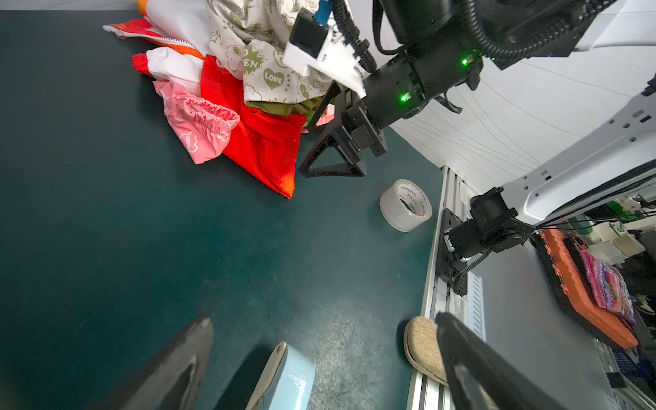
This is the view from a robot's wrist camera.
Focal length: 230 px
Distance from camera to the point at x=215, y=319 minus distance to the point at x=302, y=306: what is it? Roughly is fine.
Approx. -0.05 m
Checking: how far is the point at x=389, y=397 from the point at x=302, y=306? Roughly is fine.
Approx. 0.15 m
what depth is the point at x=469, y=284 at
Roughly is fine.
Approx. 0.48 m
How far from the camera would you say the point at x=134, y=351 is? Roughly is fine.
Approx. 0.20 m
